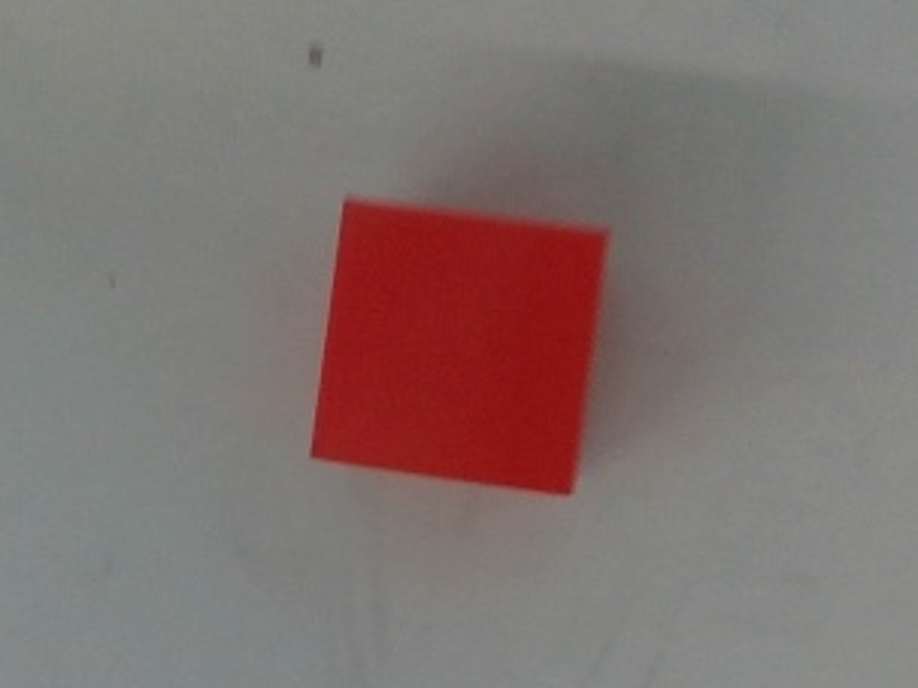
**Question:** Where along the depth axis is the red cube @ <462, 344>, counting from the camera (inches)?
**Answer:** Somewhere near 9.8 inches.

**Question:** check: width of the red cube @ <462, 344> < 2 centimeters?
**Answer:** no

